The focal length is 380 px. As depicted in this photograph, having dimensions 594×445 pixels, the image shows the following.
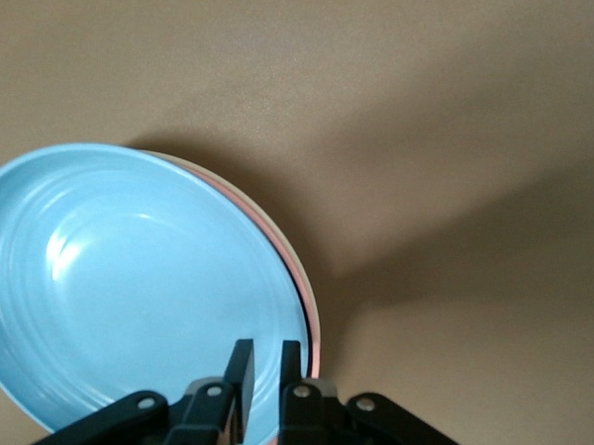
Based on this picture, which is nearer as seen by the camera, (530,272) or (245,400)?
(245,400)

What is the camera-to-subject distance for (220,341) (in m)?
0.214

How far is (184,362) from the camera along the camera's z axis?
22.3 cm

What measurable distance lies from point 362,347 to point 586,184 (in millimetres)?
138

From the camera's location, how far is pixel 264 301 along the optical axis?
0.655 ft

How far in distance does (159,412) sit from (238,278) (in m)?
0.098

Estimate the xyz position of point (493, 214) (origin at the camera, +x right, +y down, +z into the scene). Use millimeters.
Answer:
(96, -4, 187)

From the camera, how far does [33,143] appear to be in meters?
0.228

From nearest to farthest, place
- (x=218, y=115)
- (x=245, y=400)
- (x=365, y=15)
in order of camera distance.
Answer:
(x=245, y=400) → (x=365, y=15) → (x=218, y=115)

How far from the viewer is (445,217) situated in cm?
19.2

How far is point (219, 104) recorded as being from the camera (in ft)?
0.656

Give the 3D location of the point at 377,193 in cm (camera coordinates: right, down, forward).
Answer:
(4.1, -1.5, 19.6)

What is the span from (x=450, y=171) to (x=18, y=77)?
246 mm

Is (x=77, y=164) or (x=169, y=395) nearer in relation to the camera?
(x=77, y=164)

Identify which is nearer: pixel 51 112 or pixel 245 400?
pixel 245 400

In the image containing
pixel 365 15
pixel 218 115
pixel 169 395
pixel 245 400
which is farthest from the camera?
pixel 169 395

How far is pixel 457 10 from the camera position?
0.168 metres

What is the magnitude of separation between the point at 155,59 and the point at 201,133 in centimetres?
4.5

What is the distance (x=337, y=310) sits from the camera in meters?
0.217

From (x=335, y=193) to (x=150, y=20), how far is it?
130mm

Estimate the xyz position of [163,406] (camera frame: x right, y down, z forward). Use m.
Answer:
(-0.040, 0.055, 0.113)

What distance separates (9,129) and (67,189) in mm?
72

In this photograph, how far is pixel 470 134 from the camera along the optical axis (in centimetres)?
18.0
